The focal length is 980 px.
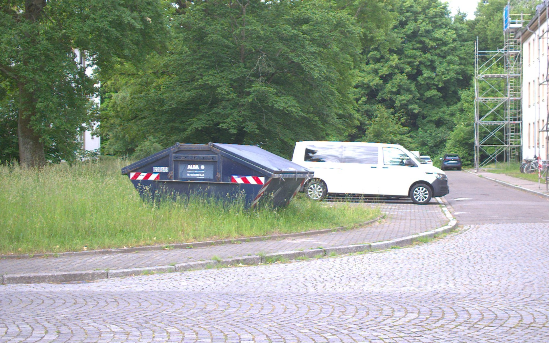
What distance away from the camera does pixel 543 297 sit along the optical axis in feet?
33.3

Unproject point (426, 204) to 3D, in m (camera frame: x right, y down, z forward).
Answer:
(4.90, 1.16, 31.22)

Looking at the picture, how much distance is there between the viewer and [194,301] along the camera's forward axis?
10.1 m

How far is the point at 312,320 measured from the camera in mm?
8583

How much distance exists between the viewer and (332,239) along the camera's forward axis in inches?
698

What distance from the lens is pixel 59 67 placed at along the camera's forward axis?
110 ft

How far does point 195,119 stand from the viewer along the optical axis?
49.7 m

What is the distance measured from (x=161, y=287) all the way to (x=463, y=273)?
3.84 metres

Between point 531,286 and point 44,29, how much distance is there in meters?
25.4

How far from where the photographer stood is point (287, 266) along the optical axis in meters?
14.4

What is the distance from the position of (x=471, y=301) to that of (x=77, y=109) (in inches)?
1076

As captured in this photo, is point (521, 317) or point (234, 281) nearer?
point (521, 317)

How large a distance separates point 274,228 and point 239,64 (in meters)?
31.3

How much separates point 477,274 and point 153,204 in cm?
716

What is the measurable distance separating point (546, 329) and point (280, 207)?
1052cm

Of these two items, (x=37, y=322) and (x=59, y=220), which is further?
(x=59, y=220)

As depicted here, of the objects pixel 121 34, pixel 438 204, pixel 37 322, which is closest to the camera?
pixel 37 322

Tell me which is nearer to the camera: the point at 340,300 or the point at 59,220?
the point at 340,300

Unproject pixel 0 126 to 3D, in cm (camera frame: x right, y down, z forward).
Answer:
(-1238, -190, 4462)

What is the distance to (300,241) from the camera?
17.5 metres

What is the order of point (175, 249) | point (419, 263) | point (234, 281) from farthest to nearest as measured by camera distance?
point (175, 249) → point (419, 263) → point (234, 281)

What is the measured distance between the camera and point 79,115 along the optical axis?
35.5 m

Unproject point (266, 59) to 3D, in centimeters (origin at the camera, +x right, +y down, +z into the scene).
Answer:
(-32, -529, 4821)
